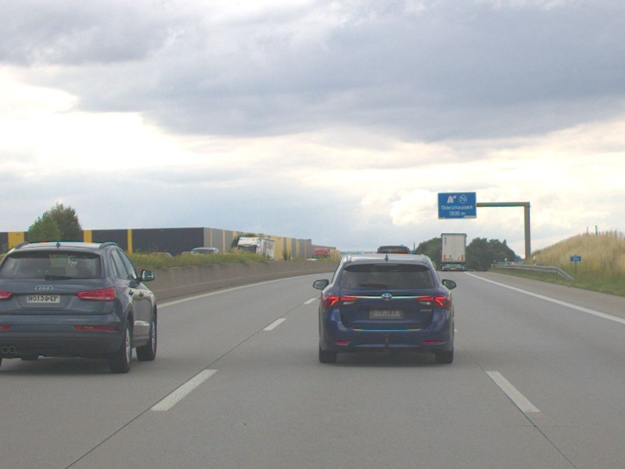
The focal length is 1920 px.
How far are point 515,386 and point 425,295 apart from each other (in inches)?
90.0

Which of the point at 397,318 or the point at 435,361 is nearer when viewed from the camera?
the point at 397,318

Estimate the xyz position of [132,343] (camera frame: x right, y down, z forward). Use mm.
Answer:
(-2067, 1235, 22099)

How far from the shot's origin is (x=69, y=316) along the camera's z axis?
2058 cm

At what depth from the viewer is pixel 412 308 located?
2277 cm

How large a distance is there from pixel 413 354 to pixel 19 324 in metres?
4.96

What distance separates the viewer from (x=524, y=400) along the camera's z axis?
62.8 ft

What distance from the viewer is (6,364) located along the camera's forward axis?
21047 mm

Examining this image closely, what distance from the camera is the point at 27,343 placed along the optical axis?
20.4 meters

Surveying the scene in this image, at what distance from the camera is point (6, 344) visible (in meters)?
20.4

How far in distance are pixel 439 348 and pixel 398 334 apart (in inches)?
19.9

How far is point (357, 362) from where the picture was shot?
25.3 m

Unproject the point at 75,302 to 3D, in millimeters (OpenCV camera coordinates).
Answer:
(-2508, 720, 20504)

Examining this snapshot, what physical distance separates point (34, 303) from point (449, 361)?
6.79 meters

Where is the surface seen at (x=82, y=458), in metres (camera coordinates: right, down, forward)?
(-1.65, 1.59, 13.83)

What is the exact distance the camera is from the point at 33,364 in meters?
20.9

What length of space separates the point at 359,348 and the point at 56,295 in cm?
407

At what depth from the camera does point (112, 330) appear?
20647mm

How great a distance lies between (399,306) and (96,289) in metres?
4.03
